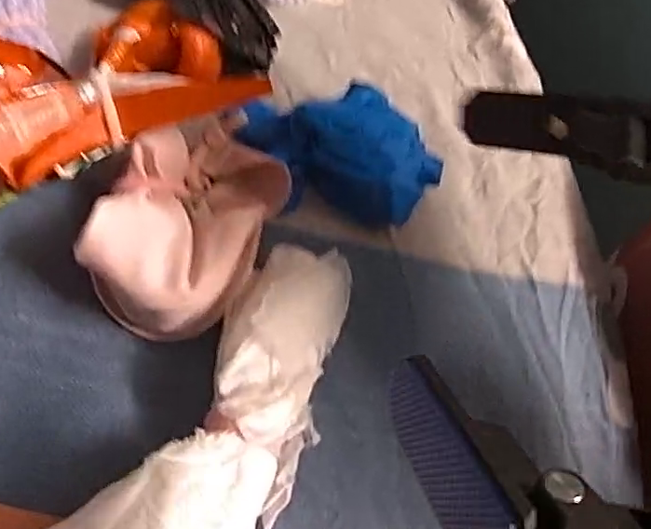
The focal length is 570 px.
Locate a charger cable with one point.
I can't spot any charger cable.
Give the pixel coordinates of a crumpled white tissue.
x=219, y=474
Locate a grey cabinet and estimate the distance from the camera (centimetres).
I can't answer that: there isn't a grey cabinet in the photo.
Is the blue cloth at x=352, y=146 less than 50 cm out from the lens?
Yes
